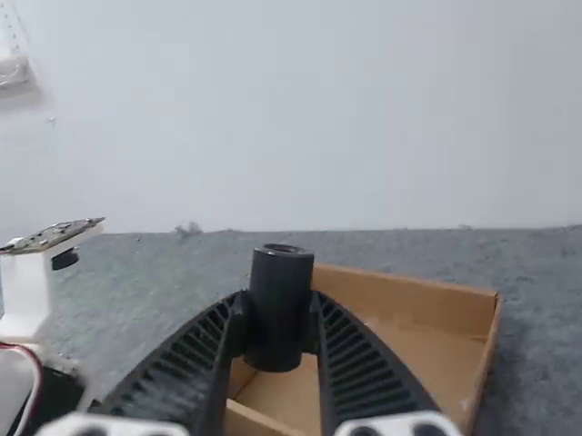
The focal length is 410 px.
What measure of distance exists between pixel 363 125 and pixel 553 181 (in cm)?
18.3

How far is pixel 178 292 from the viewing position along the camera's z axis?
1.376ft

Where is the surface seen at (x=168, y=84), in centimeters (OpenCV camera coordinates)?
(-13.1, -14.4, 46.3)

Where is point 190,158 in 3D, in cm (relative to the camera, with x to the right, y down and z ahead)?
(-11.5, -6.6, 49.7)

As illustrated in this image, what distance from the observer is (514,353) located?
0.28 meters

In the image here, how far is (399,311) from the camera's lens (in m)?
0.32

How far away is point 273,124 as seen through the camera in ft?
1.46

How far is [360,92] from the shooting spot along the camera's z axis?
0.40 meters

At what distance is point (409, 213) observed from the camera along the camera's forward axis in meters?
0.44

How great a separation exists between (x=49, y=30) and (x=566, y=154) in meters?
0.56

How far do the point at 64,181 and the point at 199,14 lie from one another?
0.32 metres

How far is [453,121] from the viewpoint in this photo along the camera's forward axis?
388 millimetres

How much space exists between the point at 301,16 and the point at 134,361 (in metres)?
0.34

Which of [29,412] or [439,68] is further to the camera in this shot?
[439,68]

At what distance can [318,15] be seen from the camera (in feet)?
1.25

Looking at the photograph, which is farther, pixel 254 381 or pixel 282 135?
pixel 282 135

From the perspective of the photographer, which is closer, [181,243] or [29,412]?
[29,412]

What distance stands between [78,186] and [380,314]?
45.6cm

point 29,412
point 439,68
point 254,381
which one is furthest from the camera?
point 439,68

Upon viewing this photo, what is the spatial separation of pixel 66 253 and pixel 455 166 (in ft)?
1.14

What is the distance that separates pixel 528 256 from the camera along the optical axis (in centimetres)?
35.9

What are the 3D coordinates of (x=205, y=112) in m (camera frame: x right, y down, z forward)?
(-0.089, -0.114, 0.463)

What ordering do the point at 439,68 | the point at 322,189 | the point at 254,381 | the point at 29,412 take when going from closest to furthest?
the point at 29,412
the point at 254,381
the point at 439,68
the point at 322,189
